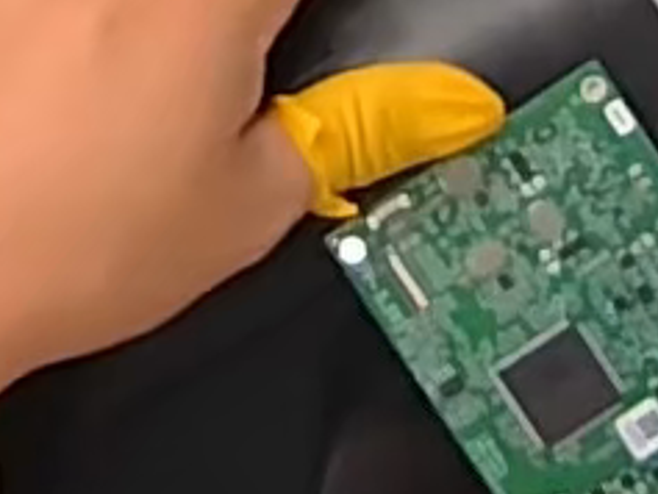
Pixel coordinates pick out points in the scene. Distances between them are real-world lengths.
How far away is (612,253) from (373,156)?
0.203 ft

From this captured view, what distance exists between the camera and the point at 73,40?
283mm

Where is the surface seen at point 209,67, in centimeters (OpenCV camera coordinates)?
(-2.1, -3.2, 28.8)

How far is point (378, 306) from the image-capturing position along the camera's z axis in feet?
1.135

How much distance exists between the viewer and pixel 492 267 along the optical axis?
34.4 cm

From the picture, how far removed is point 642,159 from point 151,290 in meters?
0.116

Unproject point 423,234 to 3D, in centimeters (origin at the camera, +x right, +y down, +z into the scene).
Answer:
(2.0, -0.3, 34.4)

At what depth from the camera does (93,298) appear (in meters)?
0.282

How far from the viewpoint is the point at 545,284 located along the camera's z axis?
344 millimetres

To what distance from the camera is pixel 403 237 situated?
0.344 metres

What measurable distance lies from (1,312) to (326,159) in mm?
71

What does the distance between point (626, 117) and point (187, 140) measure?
10.7cm

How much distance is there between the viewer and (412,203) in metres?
0.344

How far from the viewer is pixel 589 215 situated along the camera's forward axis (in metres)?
0.343

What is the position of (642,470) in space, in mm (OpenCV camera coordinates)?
(68, 49, 345)

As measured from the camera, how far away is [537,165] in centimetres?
34.3
